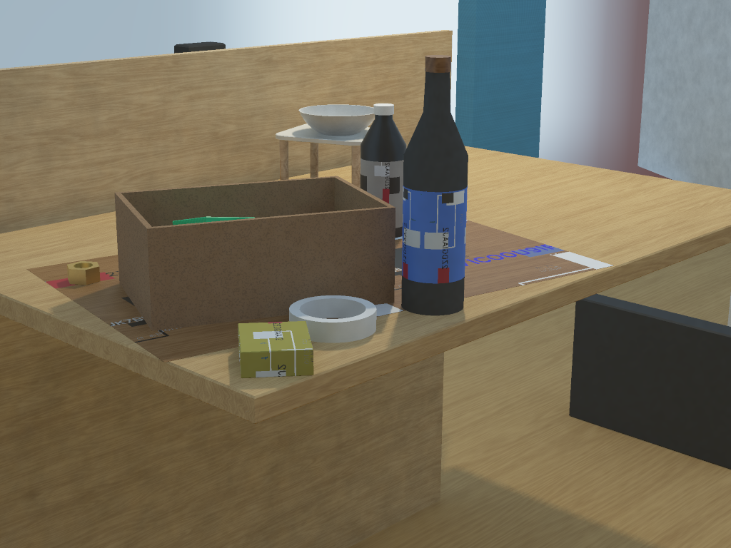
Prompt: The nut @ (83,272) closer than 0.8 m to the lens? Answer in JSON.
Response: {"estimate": false}

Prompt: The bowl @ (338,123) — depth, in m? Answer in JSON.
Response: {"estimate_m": 1.96}

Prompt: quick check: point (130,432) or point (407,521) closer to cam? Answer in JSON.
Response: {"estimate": "point (130,432)"}

